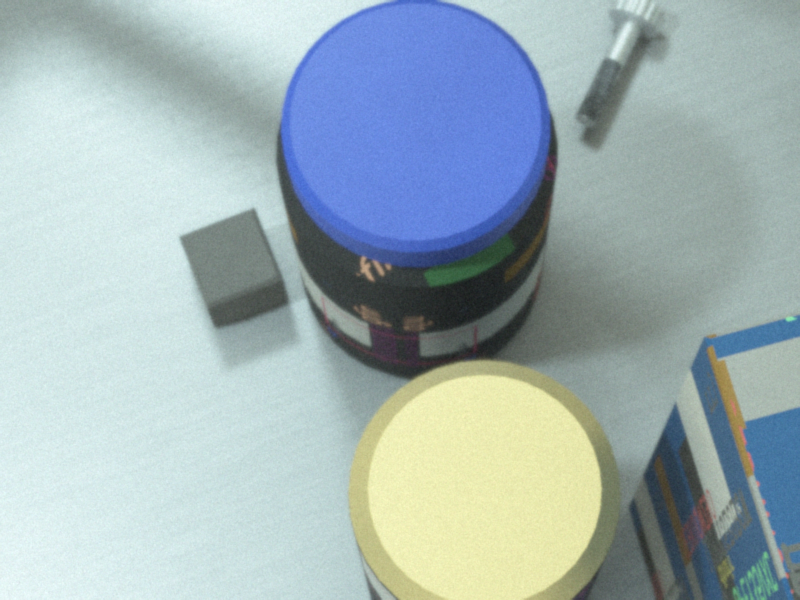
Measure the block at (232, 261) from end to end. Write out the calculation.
True span ≈ 2.6 cm
Edge pixels: (217, 222), (252, 312)
Apparent span = √((252 − 217)² + (312 − 222)²) = 97 px
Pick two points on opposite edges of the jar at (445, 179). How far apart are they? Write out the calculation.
True span ≈ 6.1 cm
Edge pixels: (287, 216), (557, 153)
Apparent span = √((557 − 287)² + (216 − 153)²) = 277 px
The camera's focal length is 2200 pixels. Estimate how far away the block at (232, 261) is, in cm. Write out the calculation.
Depth = focal length × true span / apparent span = 2200 × 2.6 / 97 = 59.0 cm
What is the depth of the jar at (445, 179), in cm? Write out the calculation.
Depth = focal length × true span / apparent span = 2200 × 6.1 / 277 = 48.4 cm
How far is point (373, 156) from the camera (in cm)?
46.6
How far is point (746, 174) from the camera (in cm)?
58.1
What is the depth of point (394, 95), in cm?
46.9
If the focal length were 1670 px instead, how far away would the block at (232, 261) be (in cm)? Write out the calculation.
Depth = focal length × true span / apparent span = 1670 × 2.6 / 97 = 44.8 cm
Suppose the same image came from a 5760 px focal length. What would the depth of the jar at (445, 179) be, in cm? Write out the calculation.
Depth = focal length × true span / apparent span = 5760 × 6.1 / 277 = 126.8 cm
